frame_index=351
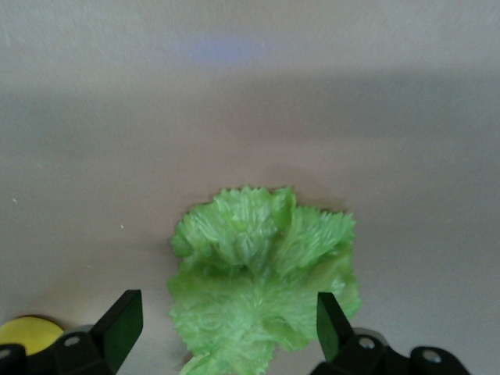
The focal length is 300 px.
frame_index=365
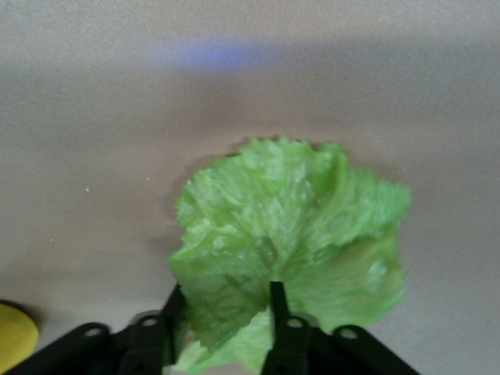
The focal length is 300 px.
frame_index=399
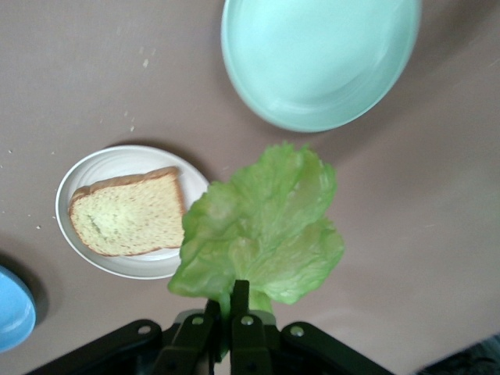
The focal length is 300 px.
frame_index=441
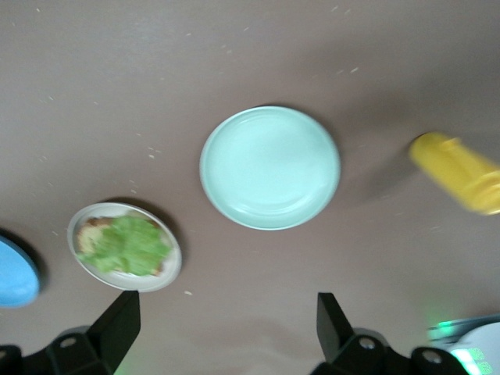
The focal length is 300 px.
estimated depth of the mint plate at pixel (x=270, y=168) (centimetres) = 46.5
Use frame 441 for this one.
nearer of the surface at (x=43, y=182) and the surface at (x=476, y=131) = surface at (x=476, y=131)
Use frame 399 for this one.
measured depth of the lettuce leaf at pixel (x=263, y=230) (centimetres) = 14.7
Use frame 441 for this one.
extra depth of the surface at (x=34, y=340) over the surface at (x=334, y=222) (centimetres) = 22.2
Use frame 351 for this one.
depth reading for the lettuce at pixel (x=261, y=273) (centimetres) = 18.2
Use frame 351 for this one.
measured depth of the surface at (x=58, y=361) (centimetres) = 9.5
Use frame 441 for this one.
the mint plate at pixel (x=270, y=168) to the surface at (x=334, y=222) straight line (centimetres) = 15.0
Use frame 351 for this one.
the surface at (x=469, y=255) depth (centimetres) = 19.4
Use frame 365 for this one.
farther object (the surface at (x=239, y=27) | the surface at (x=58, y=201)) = surface at (x=58, y=201)
